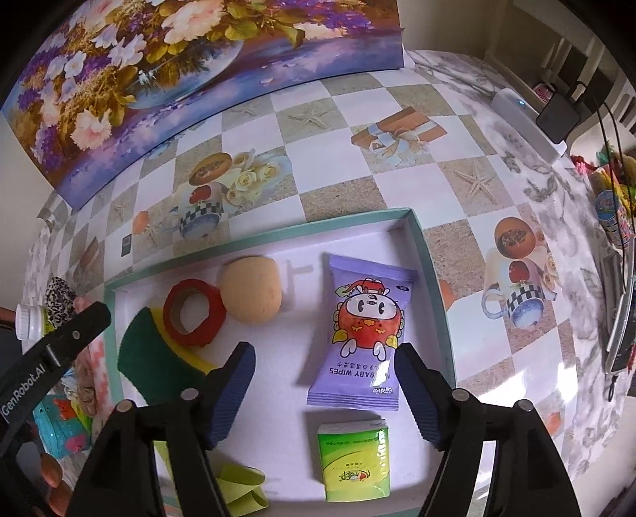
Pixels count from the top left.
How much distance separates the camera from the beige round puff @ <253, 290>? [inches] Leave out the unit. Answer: 6.5
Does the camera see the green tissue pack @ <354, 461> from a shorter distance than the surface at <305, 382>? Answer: Yes.
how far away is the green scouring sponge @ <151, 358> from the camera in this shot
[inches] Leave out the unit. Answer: 6.0
